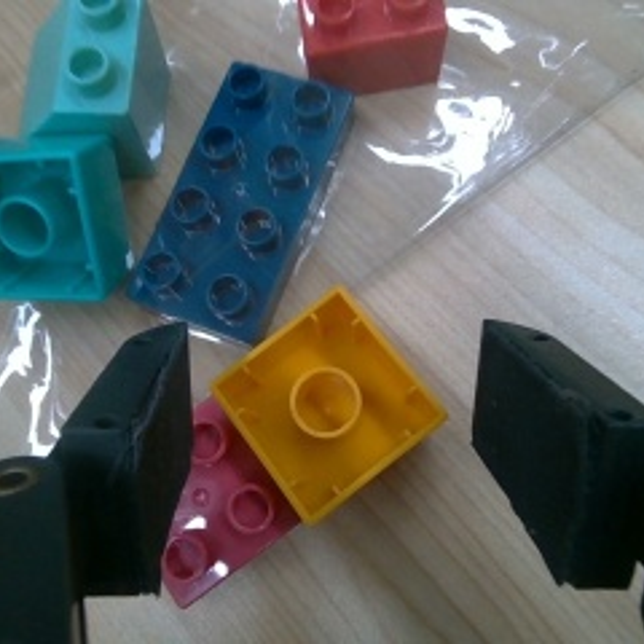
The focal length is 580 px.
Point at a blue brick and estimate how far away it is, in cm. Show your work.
Position in the image: (221, 253)
Edges: (183, 172), (306, 224)
Apparent size = √((306 − 183)² + (224 − 172)²) = 134 px
Physical size ≈ 3.1 cm
Distance from the camera = focal length × physical size / apparent size = 580 × 3.1 / 134 = 13.4 cm
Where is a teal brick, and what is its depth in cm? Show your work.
Position in the image: (100, 68)
Edges: (27, 76), (168, 92)
Apparent size = √((168 − 27)² + (92 − 76)²) = 142 px
Physical size ≈ 3.2 cm
Distance from the camera = focal length × physical size / apparent size = 580 × 3.2 / 142 = 13.1 cm
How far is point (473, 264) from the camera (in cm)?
13.2
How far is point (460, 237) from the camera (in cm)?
13.3
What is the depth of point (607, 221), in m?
0.130
